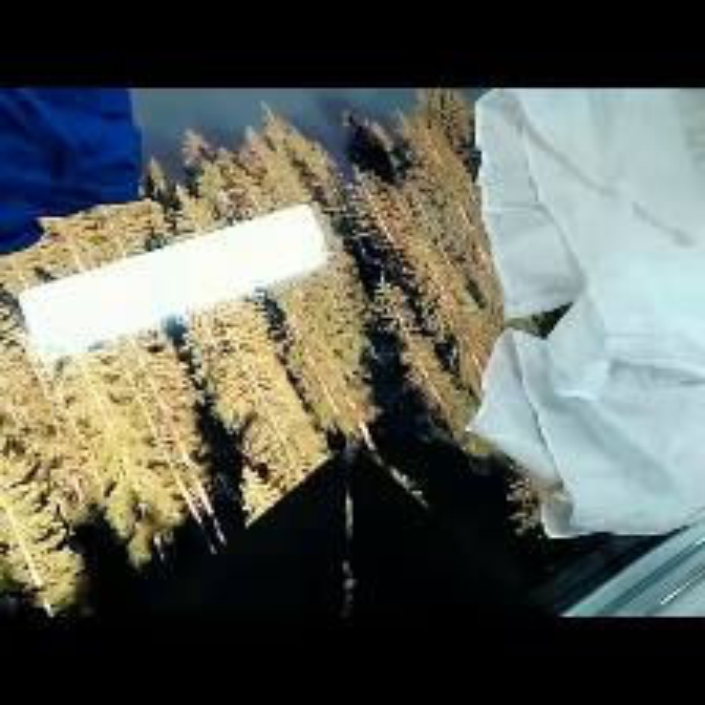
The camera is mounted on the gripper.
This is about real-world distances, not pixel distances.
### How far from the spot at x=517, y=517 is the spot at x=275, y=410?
approx. 0.209 metres

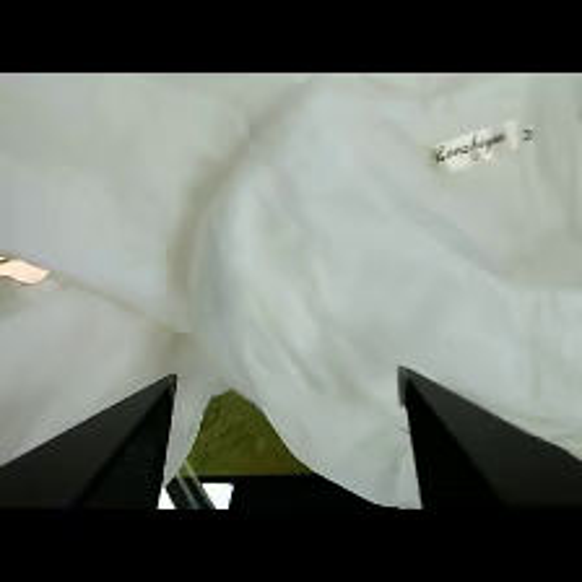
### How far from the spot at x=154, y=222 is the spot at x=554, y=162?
approx. 0.231 metres

